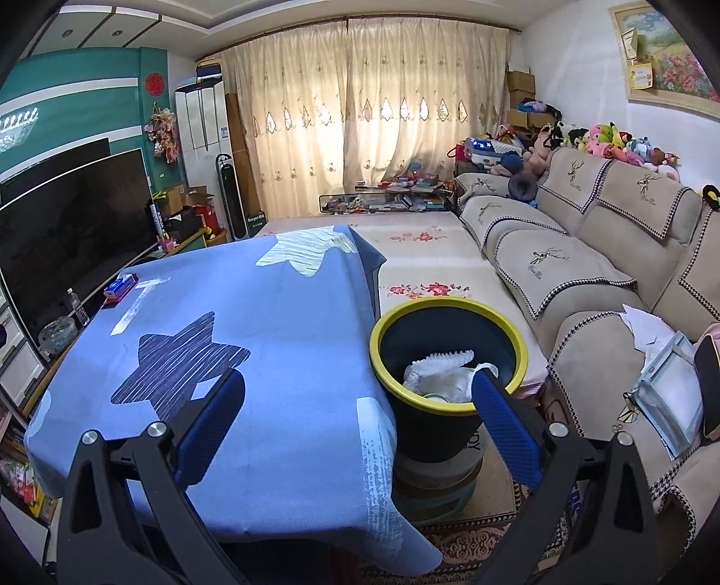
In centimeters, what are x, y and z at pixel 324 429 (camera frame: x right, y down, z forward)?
(-3.2, 12.6, 23.7)

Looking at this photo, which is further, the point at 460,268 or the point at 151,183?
the point at 151,183

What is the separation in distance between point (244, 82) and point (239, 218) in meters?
1.612

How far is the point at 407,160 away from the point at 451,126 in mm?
624

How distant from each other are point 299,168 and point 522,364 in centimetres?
298.8

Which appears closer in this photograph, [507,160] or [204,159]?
[507,160]

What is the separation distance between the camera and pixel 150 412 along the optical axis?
0.791 ft

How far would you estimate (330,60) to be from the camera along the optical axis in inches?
81.75

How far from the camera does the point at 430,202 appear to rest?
247.7 centimetres

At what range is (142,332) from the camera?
372 millimetres

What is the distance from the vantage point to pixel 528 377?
82.5cm

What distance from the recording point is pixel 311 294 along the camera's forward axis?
1.417 feet

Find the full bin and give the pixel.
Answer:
(448, 354)

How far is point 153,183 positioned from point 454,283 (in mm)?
2669

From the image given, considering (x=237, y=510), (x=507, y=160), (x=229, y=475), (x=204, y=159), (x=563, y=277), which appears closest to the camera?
(x=237, y=510)

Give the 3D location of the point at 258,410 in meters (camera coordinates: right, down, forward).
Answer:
(-0.103, 0.120, 0.256)

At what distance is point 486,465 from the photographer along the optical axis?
75.5 cm

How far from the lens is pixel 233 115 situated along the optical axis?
2310 mm
